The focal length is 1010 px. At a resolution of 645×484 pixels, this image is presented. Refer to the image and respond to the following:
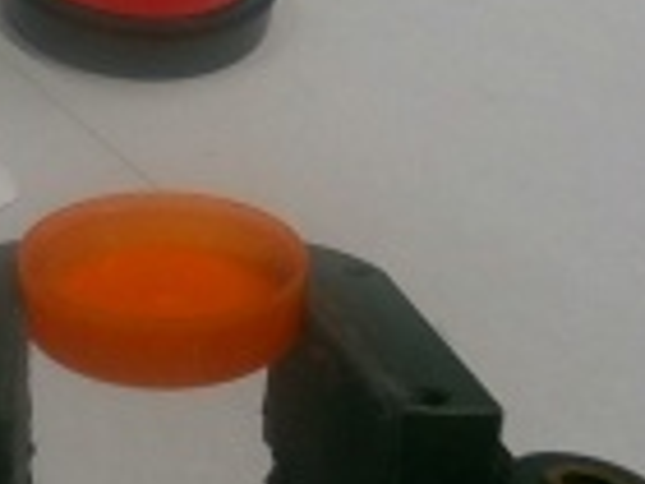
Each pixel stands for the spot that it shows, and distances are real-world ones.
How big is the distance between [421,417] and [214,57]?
0.174 m

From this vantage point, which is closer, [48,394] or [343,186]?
[48,394]

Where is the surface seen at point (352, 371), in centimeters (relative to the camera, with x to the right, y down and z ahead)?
(0.2, 1.0, 8.0)

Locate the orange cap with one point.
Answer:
(158,283)

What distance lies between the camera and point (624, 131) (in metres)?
0.255

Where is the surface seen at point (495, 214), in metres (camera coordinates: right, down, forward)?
(0.034, -0.006, 0.224)

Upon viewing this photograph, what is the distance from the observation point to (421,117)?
24.3 cm

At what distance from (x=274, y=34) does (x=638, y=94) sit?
0.288 ft

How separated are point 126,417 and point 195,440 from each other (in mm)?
12

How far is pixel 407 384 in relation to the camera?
0.077 m

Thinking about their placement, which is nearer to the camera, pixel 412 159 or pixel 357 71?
pixel 412 159

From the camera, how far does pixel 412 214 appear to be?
21.7cm

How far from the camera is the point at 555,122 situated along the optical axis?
252mm

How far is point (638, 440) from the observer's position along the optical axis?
18.8 centimetres

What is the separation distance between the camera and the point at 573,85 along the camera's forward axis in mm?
266

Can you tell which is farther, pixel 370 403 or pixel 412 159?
pixel 412 159

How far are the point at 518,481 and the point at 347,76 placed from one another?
7.23 inches

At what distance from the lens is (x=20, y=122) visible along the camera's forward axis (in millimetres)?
212
